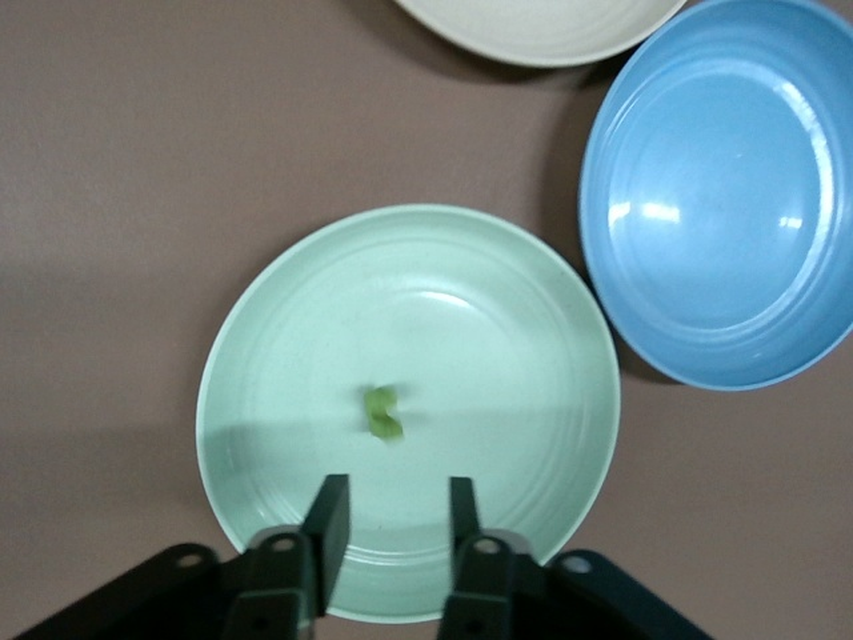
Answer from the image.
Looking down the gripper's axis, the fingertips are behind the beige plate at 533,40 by 9 centimetres.
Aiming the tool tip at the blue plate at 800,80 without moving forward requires 20 centimetres right and 18 centimetres up.
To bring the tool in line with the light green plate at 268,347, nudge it left.
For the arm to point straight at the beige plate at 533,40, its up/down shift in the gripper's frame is 19 centimetres up.
